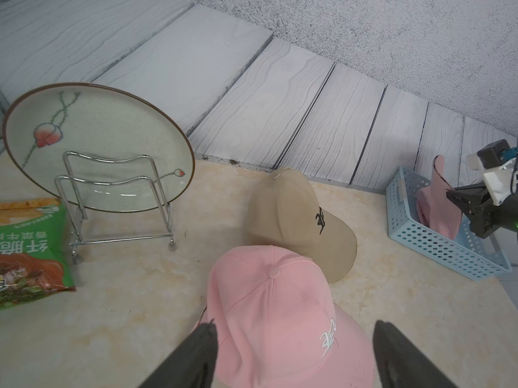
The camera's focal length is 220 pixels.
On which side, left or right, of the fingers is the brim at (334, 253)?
right
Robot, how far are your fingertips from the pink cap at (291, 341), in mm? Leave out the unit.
163
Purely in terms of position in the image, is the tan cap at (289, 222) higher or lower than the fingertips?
higher
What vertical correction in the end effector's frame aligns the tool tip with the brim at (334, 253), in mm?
down: 190
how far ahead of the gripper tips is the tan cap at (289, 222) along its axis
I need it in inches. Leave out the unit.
9
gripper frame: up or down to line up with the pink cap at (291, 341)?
down
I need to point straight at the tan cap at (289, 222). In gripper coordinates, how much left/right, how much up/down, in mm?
right: 1 / down: 93
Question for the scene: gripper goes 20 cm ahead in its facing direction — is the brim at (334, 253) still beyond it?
yes
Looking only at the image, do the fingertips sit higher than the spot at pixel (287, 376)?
yes
